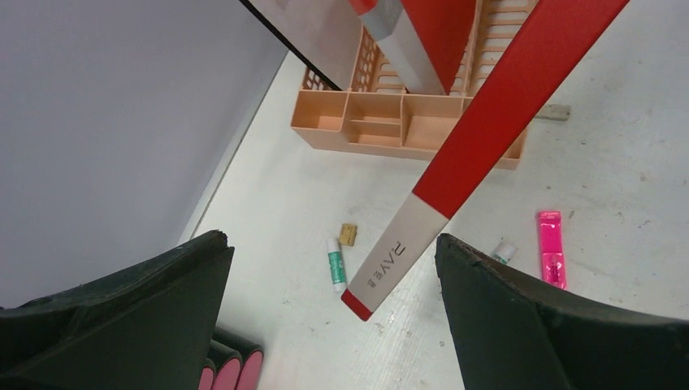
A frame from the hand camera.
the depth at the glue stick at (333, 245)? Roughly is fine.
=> 547 millimeters
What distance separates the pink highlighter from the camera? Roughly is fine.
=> 462 millimeters
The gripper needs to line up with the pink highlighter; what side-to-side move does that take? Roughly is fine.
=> right 276 millimeters
